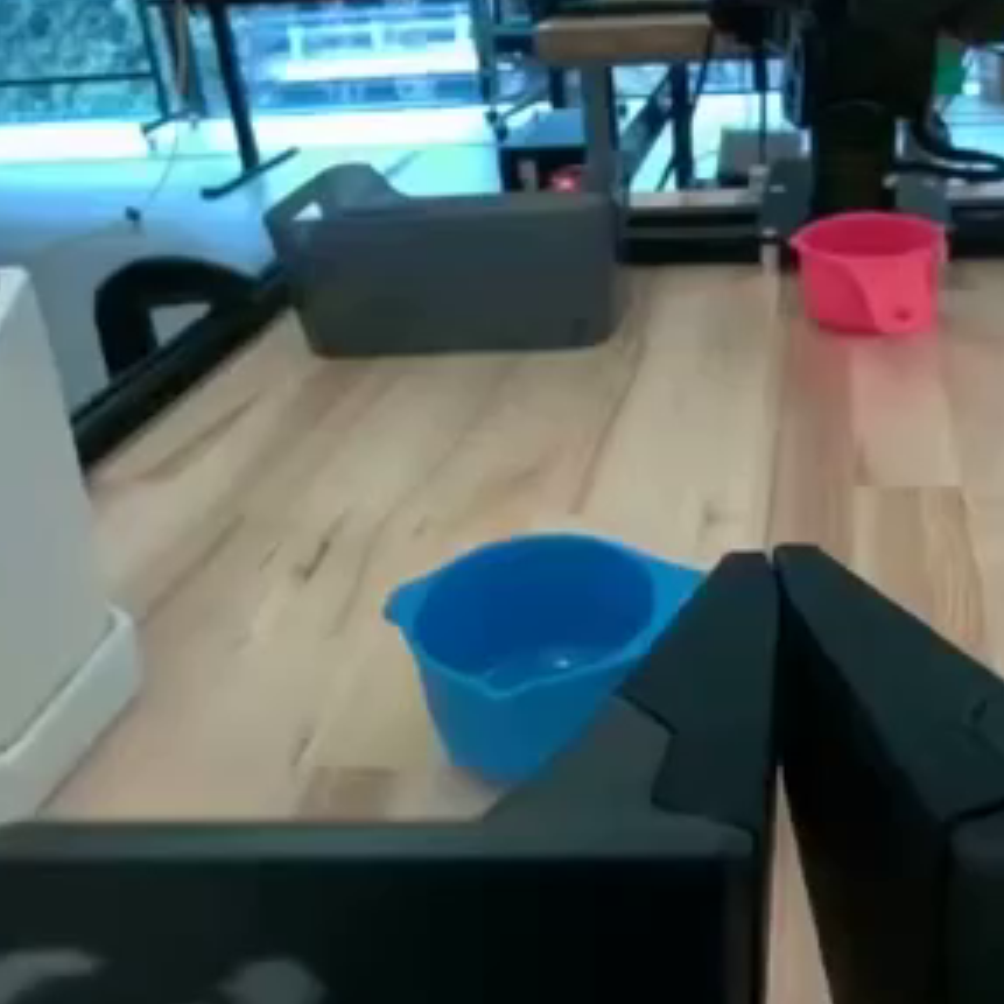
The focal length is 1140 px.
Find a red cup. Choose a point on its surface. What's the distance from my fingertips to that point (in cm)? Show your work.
Where the fingertips would meet: pixel (765, 596), depth ≈ 11.0 cm
Red cup: pixel (862, 271), depth ≈ 60.5 cm
Forward = object depth - fingertip depth = 60.5 - 11.0 = 49.5 cm
Right of the fingertips ≈ 9.8 cm
Down from the fingertips ≈ -8.7 cm
Straight-line distance = √(forward² + right² + down²) = √(49.5² + 9.8² + (-8.7)²) = 51.2 cm
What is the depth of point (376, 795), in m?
0.329
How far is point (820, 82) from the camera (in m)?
0.690
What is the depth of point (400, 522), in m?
0.488
